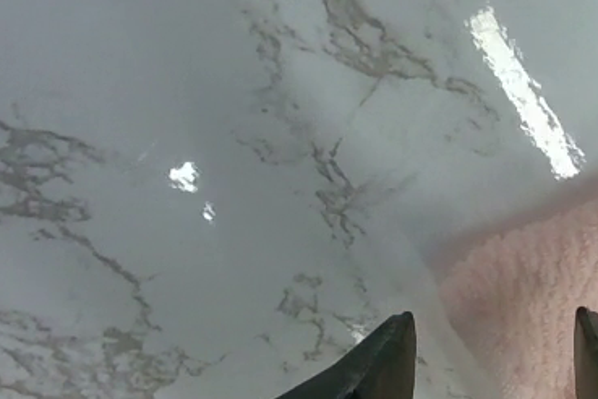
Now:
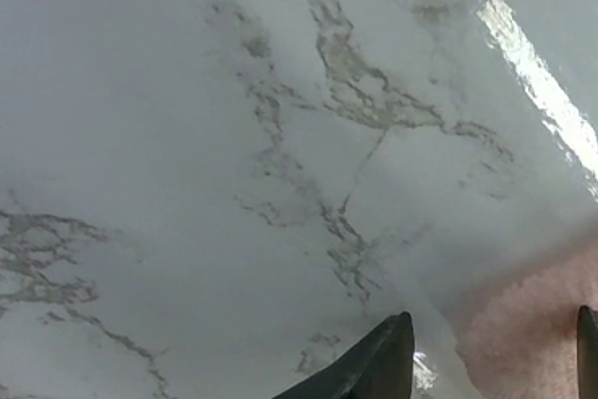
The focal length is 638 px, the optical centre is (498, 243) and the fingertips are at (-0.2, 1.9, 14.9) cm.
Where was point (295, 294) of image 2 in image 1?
[282, 232]
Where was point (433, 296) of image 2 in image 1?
[416, 243]
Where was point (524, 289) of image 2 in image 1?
[505, 241]
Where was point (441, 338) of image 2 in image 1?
[422, 286]
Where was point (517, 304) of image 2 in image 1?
[498, 253]
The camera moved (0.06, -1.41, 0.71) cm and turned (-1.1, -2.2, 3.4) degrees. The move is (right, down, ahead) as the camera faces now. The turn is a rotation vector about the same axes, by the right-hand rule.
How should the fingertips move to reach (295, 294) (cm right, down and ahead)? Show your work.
In image 1: (282, 232)
Lens distortion: small
Corrected for the turn = (282, 232) rotated by (1.1, 2.2, -3.4) degrees = (308, 232)
Parallax in y = 232 - 294 = -62 px
Pixels from centre = 232 - 243 = -11 px
Depth = (focal length × move down - pixels from centre × move ahead) / parallax = (638 × (-1.41) - (-11) × 0.71) / (-62) = (-899.58 - (-7.81)) / (-62) = -891.77 / (-62) = 14.4 cm
Right of the camera = (x - centre x) × depth / focal length = (295 - 498) × 14.4 / 638 = -4.6 cm
Down from the camera = (y - centre y) × depth / focal length = (294 - 243) × 14.4 / 638 = 1.2 cm
Offset = (right, down, depth) - fingertips = (-4.6, 1.2, 14.4) - (-0.2, 1.9, 14.9) = (-4.4, -0.7, -0.5) cm
Is that point where the fingertips would close? maybe
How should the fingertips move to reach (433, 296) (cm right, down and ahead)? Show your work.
In image 1: (416, 243)
Lens distortion: small
Corrected for the turn = (416, 243) rotated by (1.1, 2.2, -3.4) degrees = (441, 235)
Parallax in y = 235 - 296 = -61 px
Pixels from centre = 235 - 243 = -8 px
Depth = (focal length × move down - pixels from centre × move ahead) / parallax = (638 × (-1.41) - (-8) × 0.71) / (-61) = (-899.58 - (-5.68)) / (-61) = -893.9 / (-61) = 14.7 cm
Right of the camera = (x - centre x) × depth / focal length = (433 - 498) × 14.7 / 638 = -1.5 cm
Down from the camera = (y - centre y) × depth / focal length = (296 - 243) × 14.7 / 638 = 1.2 cm
Offset = (right, down, depth) - fingertips = (-1.5, 1.2, 14.7) - (-0.2, 1.9, 14.9) = (-1.3, -0.7, -0.2) cm
Is that point where the fingertips would close? yes
